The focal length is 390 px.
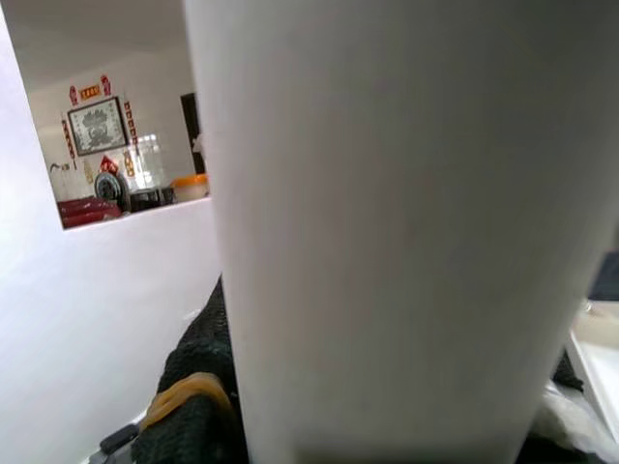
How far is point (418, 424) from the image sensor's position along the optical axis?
0.205 ft

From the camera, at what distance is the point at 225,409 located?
6.8 centimetres

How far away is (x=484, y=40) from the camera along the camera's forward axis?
0.141ft

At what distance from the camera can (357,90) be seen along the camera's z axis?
0.05 metres

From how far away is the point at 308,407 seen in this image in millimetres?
63

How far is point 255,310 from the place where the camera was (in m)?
0.06

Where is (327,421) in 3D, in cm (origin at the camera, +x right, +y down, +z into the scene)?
(0.3, 3.2, 6.3)

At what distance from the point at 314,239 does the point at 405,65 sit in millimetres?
24

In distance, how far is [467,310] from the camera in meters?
0.05

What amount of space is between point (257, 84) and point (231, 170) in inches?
0.50

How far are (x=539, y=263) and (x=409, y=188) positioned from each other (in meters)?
0.02

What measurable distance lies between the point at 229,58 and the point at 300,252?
0.03 m

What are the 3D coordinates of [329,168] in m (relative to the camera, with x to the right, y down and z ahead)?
(0.002, -0.007, 0.049)

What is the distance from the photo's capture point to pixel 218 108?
0.05 m

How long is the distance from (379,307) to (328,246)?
0.45 inches

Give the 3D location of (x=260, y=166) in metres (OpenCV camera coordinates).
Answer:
(-0.007, -0.008, 0.052)

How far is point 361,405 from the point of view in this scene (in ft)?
0.20
